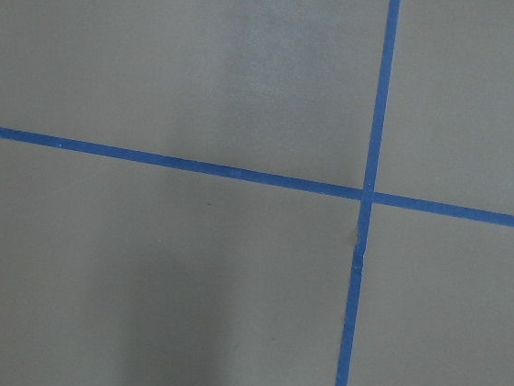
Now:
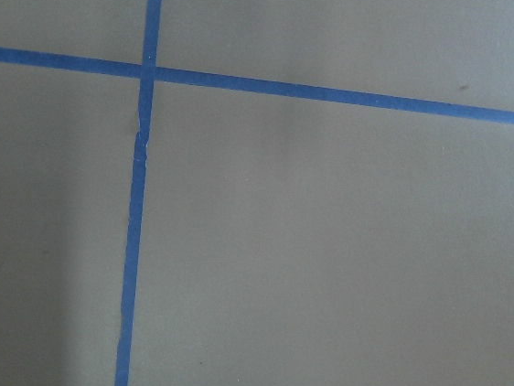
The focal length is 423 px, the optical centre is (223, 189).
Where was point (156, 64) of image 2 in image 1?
[375, 190]
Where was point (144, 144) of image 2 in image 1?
[362, 255]
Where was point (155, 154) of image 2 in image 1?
[370, 263]
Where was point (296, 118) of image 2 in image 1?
[497, 242]
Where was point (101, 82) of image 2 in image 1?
[329, 202]
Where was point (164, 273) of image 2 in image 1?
[372, 371]
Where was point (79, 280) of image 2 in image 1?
[298, 368]
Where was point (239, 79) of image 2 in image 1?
[445, 205]
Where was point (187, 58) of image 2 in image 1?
[401, 187]
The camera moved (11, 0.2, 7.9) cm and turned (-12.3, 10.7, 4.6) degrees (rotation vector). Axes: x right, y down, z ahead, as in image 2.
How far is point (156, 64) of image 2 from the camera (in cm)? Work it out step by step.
Match in image 1: (375, 190)
Lens distortion: small
With the camera's turn undone = (375, 190) rotated by (12.3, -10.7, -4.6) degrees = (289, 91)
Disparity in x = 289 - 156 = 133 px
Pixels from centre = 289 - 223 = 66 px
Depth = (focal length * move right - pixels from centre * move ahead) / disparity = (423 * 11 - 66 * 7.9) / 133 = (4653 - 521.4) / 133 = 4131.6 / 133 = 31.1 cm
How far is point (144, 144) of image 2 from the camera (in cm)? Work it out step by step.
Match in image 1: (362, 255)
Lens distortion: small
With the camera's turn undone = (362, 255) rotated by (12.3, -10.7, -4.6) degrees = (279, 155)
Disparity in x = 279 - 144 = 135 px
Pixels from centre = 279 - 223 = 56 px
Depth = (focal length * move right - pixels from centre * move ahead) / disparity = (423 * 11 - 56 * 7.9) / 135 = (4653 - 442.4) / 135 = 4210.6 / 135 = 31.2 cm
